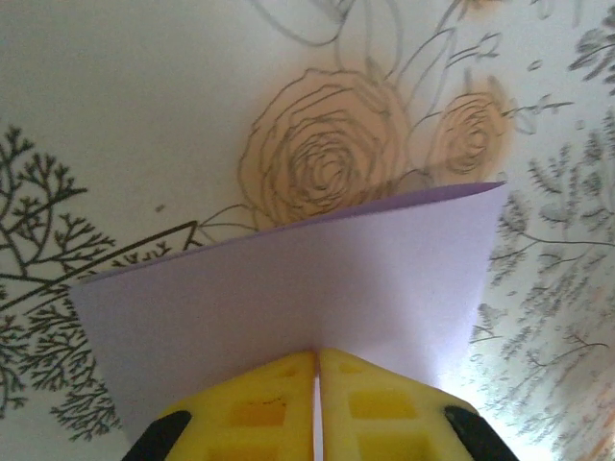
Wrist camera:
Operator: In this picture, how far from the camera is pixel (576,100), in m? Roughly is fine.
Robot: Depth: 0.11 m.
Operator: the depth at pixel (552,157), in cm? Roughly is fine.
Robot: Roughly 12 cm from the viewpoint.
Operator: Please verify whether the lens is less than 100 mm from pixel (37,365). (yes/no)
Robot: yes
